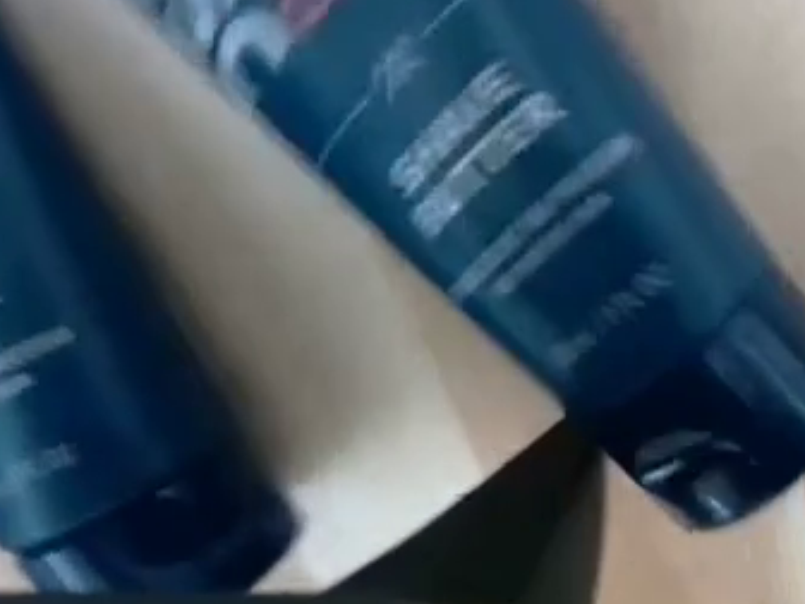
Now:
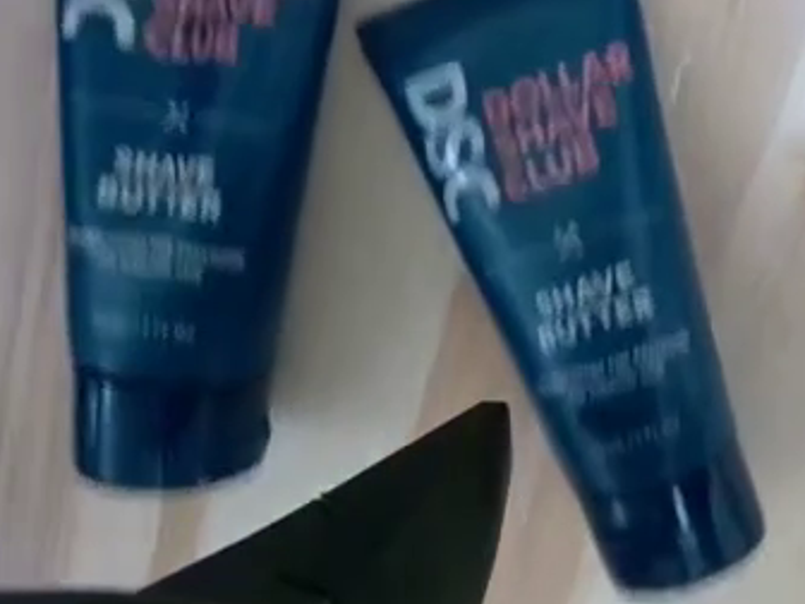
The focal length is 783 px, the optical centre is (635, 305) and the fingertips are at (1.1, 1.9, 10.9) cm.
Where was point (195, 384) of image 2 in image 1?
[145, 488]
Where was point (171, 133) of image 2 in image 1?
out of view
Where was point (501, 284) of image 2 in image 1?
[345, 172]
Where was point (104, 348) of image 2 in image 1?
[20, 515]
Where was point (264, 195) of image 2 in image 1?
[52, 236]
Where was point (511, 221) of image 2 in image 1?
[316, 72]
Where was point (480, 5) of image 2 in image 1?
out of view
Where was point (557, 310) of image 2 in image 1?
[427, 177]
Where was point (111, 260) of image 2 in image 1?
out of view
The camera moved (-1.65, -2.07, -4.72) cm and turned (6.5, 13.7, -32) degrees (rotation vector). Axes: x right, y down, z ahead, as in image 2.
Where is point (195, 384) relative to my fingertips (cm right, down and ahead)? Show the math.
In image 1: (145, 488)
Lens distortion: small
Without the rotation = (145, 488) rotated by (-6.5, -13.7, 32) degrees = (-229, 210)
Disparity in x = -229 - 195 = -424 px
Pixels from centre = -229 - 635 = -864 px
Depth = (focal length · move right - pixels from centre · move ahead) / disparity = (783 · (-1.65) - (-864) · (-4.72)) / (-424) = (-1291.95 - 4078.08) / (-424) = -5370.03 / (-424) = 12.7 cm
Right of the camera = (x - centre x) · depth / focal length = (195 - 635) · 12.7 / 783 = -7.1 cm
Down from the camera = (y - centre y) · depth / focal length = (384 - 305) · 12.7 / 783 = 1.3 cm
From the fingertips = (right, down, depth) - fingertips = (-7.1, 1.3, 12.7) - (1.1, 1.9, 10.9) = (-8.2, -0.6, 1.8) cm
Between the fingers? no
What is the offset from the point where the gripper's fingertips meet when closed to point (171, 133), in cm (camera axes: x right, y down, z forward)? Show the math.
In image 1: out of view, so can't triangulate
Estimated depth ≈ 11.4 cm
Right of the camera = (x - centre x) · depth / focal length = (171 - 635) · 11.4 / 783 = -6.8 cm
Down from the camera = (y - centre y) · depth / focal length = (133 - 305) · 11.4 / 783 = -2.5 cm
From the fingertips = (right, down, depth) - fingertips = (-6.8, -2.5, 11.4) - (1.1, 1.9, 10.9) = (-7.9, -4.4, 0.5) cm
Between the fingers? no
